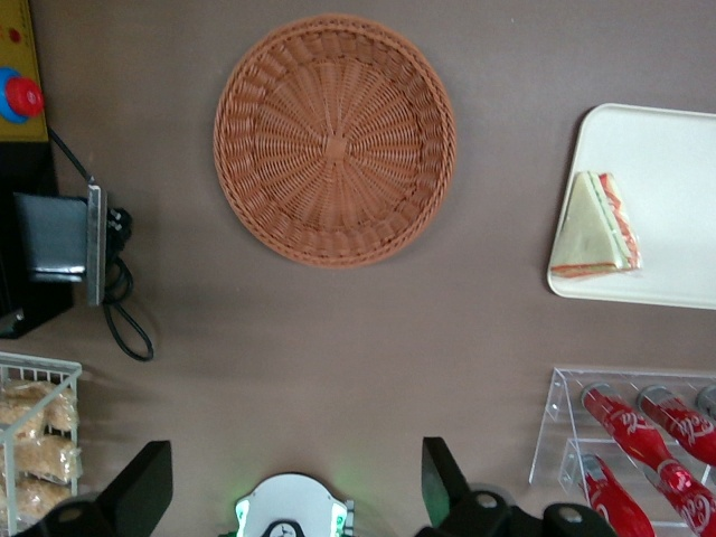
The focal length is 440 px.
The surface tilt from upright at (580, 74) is 90°.
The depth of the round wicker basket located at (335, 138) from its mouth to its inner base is 4.3 centimeters.
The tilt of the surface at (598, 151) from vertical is 90°.
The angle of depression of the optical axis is 74°.
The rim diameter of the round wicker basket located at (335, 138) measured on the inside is 27.7 centimeters.
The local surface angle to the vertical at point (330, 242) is 47°.
